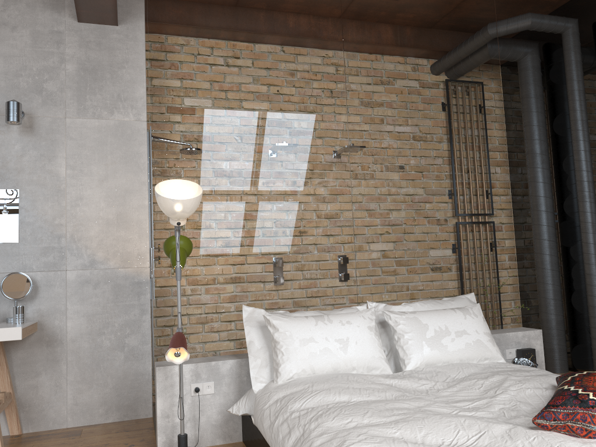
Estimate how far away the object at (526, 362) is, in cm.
353.8
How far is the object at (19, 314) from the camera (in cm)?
336.8
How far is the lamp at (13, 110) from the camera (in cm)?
363.2
